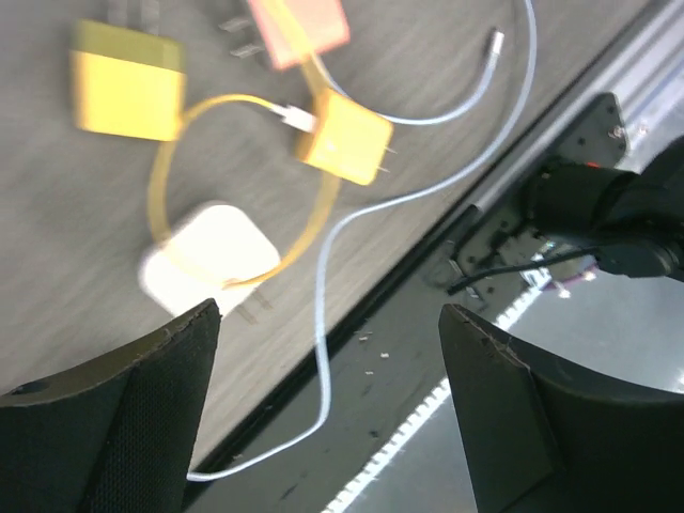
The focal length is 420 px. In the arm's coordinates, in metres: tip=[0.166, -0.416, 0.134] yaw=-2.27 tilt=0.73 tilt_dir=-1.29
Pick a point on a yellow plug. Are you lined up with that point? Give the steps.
Yellow plug: pixel (347, 141)
Going straight down, the gripper lands at: (251, 243)
Offset right in the image ≈ 0.054 m
Offset up in the image ≈ 0.056 m
Image right, in the arm's axes = (cos(yaw), sin(yaw)) = (cos(-2.27), sin(-2.27)) = (-0.644, -0.765)
Image up, in the arm's axes = (-sin(yaw), cos(yaw)) = (0.765, -0.644)
Move = offset right × image right + offset up × image up = 0.054 × (-0.644, -0.765) + 0.056 × (0.765, -0.644) = (0.008, -0.077) m
New position = tip + move = (0.166, -0.416) + (0.008, -0.077) = (0.174, -0.493) m
Distance to move = √(0.008² + (-0.077)²) = 0.077 m
Lined up (within 0.02 m)? 0.077 ≥ 0.02, so no
